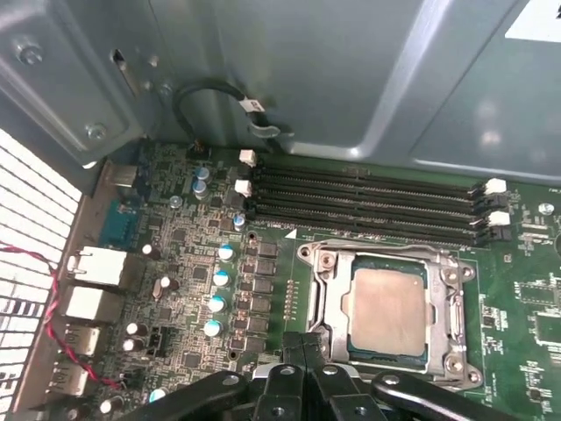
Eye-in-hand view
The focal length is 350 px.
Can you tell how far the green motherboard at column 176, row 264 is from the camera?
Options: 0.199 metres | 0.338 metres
0.199 metres

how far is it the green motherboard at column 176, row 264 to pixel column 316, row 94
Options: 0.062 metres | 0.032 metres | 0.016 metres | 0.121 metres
0.121 metres

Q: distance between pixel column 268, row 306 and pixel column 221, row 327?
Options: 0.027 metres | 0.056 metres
0.027 metres

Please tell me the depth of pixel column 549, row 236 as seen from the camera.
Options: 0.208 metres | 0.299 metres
0.208 metres

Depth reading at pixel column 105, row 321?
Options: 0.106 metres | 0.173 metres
0.173 metres

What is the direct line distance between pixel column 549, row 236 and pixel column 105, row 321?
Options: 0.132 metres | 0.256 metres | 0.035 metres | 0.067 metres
0.256 metres

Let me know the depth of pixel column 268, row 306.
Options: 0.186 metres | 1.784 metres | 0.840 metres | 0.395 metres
0.186 metres

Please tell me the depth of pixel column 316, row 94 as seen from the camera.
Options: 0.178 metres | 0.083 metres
0.178 metres

